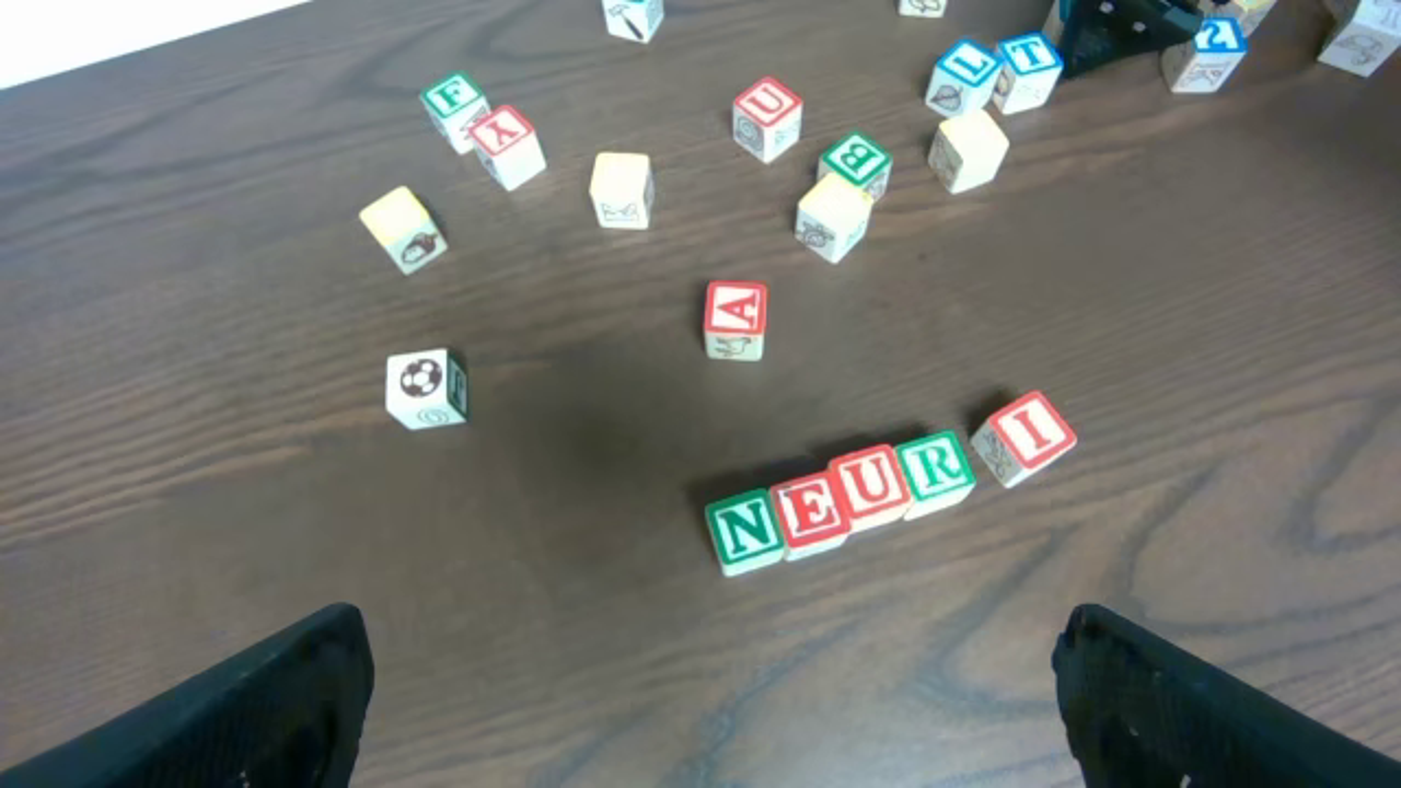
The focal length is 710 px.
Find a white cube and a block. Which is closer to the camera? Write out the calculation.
White cube: pixel (970, 145), depth ≈ 39.1 cm
Block: pixel (1023, 436), depth ≈ 32.5 cm
Compare the depths: 32.5 < 39.1
Closer: block
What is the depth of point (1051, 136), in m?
0.430
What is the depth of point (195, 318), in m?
0.404
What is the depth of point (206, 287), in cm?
41.2
